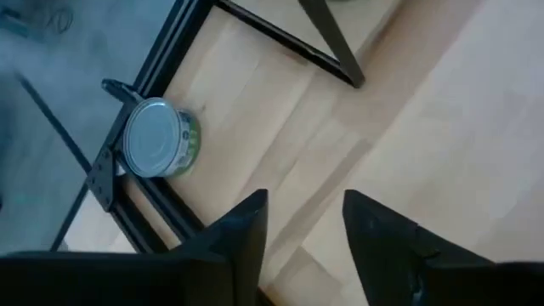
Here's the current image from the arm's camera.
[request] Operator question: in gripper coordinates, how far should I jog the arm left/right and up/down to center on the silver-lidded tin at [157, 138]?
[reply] The gripper should go 12.9 centimetres to the left and 2.3 centimetres down.
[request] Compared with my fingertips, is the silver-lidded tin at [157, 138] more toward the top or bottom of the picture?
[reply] The silver-lidded tin at [157, 138] is closer to the top edge than the fingertips.
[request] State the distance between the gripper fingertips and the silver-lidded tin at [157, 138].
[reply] Looks like 21.4 centimetres.
